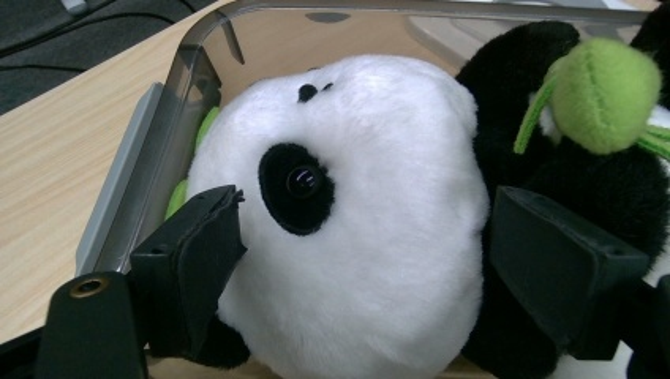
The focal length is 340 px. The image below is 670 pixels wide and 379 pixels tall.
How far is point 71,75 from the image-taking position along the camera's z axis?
1.16m

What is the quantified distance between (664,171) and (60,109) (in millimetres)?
383

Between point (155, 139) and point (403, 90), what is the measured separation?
88mm

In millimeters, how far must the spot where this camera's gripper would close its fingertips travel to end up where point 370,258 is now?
20

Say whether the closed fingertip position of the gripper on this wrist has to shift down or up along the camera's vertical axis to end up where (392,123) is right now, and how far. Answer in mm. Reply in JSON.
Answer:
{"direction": "up", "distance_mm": 26}

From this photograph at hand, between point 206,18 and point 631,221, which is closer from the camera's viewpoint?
point 631,221

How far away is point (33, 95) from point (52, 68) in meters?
0.12

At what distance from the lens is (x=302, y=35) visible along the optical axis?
6.38 inches

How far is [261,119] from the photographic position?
4.41 inches

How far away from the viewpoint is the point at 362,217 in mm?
99

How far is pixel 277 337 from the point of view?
10.7 cm

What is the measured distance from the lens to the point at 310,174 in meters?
0.11

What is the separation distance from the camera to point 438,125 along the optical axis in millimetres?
97

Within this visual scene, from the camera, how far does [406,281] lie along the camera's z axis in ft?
0.31

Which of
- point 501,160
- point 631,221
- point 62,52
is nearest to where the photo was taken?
point 631,221

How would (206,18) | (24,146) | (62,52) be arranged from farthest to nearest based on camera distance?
(62,52) > (24,146) > (206,18)

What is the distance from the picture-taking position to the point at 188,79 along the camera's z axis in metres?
0.14

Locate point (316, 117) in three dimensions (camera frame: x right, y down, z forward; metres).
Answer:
(-0.006, -0.022, 0.105)

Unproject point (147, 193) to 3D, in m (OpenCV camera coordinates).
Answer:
(-0.061, 0.001, 0.112)

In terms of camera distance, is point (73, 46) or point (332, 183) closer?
point (332, 183)

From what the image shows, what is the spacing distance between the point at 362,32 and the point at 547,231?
126 millimetres

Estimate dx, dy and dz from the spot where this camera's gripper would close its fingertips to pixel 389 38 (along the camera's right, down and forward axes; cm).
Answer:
(1.6, -7.9, 4.9)

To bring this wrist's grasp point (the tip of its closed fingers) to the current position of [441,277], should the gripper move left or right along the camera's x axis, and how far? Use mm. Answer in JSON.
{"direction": "right", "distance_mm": 20}

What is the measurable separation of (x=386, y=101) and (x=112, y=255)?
0.09 m

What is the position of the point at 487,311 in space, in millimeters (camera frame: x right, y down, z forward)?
(44, 35, 98)

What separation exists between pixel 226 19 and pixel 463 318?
0.488 ft
